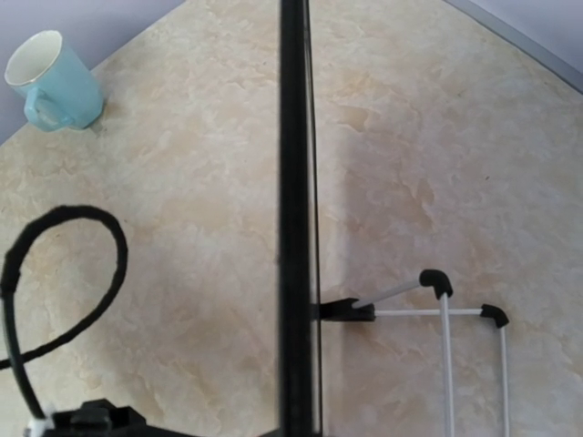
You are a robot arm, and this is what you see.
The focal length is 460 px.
**The pale blue mug at <55, 83> and the spot at <525, 109>: distance? Answer in a sentence.**
They're about 19.8 inches apart.

**What's the extra depth of the pale blue mug at <55, 83> beyond the spot at <504, 328>? Tell me briefly.**
Estimated 4.9 inches.

**Quick one: depth of the spot at <363, 88>? Tell me briefly.**
Looks like 19.0 inches.

**Tell me how far into the scene the spot at <178, 373> sits, measured from the camera. Tell me briefly.**
Looks like 16.0 inches.

**How far is the spot at <323, 416> from me, looking through this camera? Answer in a sentence.**
I'd estimate 14.3 inches.

**Which one is deeper in the image, the spot at <525, 109> or the spot at <483, 314>? Tell me briefly.**
The spot at <525, 109>, by depth.

